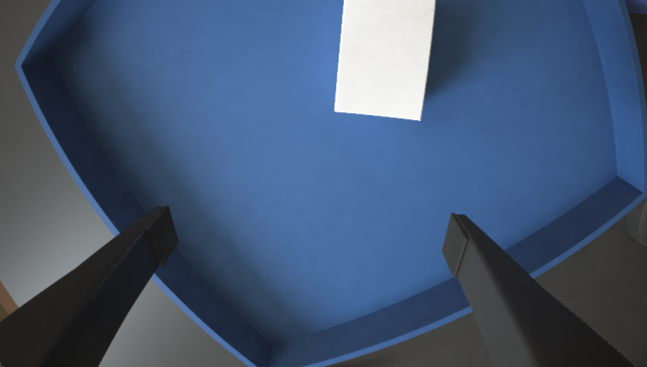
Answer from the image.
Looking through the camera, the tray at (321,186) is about 6.5 in away.
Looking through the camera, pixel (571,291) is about 8.0 in away.
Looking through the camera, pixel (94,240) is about 7.8 in away.
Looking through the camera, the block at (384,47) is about 4.4 in away.
